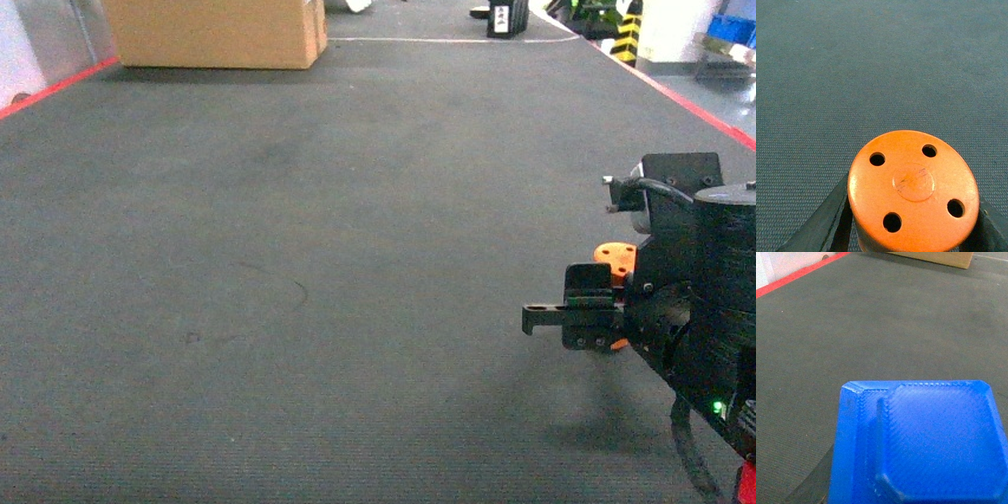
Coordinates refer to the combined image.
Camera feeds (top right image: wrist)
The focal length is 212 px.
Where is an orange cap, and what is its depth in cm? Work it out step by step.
Pixel: (913, 192)
Edge pixels: (848, 191), (977, 191)
Size in the image = 977 - 848 = 129 px
Actual size ≈ 4.5 cm
Distance from the camera = focal length · actual size / size in the image = 212 · 4.5 / 129 = 7.4 cm
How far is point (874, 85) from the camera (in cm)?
22.1
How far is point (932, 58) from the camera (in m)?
0.261
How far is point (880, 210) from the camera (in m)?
0.068
